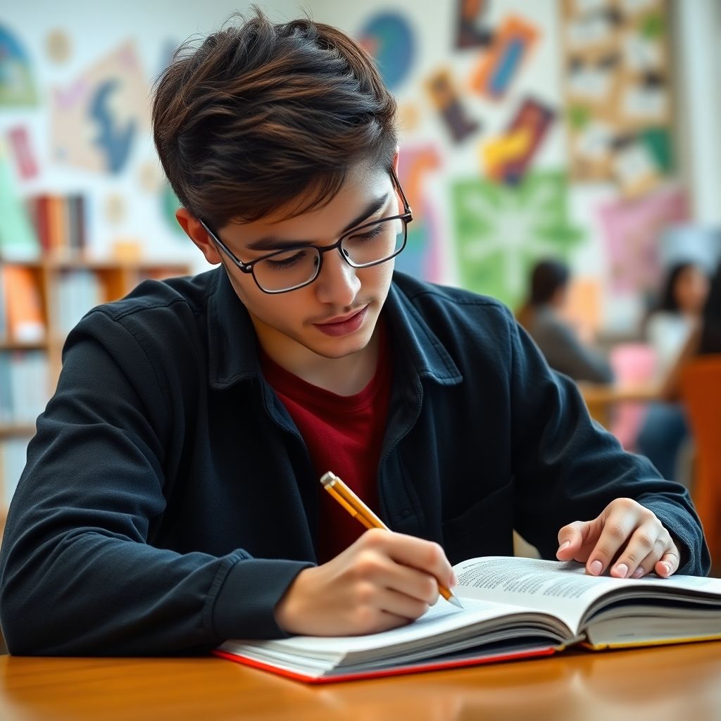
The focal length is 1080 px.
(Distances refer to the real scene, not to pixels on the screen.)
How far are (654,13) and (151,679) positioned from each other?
658cm

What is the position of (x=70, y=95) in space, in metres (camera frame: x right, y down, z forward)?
(-1.52, -1.38, 5.66)

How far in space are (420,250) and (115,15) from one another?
2.19 m

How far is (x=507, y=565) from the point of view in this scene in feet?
3.68

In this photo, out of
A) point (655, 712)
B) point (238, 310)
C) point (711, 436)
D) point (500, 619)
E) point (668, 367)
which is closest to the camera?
point (655, 712)

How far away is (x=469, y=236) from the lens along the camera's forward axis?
6.62m

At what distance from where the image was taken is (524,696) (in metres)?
0.78

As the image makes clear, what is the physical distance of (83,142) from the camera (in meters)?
5.70

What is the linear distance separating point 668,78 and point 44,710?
6582 mm

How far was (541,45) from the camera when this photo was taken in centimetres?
667

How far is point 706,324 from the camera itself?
4.19m

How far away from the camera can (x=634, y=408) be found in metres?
6.58

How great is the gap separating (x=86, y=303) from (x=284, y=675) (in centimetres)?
456

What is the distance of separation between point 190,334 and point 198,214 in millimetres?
169

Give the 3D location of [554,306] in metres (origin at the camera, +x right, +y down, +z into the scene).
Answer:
(1.03, -0.29, 5.77)

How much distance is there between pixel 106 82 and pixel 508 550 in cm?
490

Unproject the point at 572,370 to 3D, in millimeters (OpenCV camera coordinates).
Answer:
(1057, 51, 5402)

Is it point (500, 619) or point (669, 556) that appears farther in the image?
point (669, 556)

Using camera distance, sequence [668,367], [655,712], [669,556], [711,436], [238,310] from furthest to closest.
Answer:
[668,367] → [711,436] → [238,310] → [669,556] → [655,712]

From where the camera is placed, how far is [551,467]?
140 centimetres

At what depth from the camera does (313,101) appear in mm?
1187

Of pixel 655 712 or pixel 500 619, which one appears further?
pixel 500 619

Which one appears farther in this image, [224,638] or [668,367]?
[668,367]
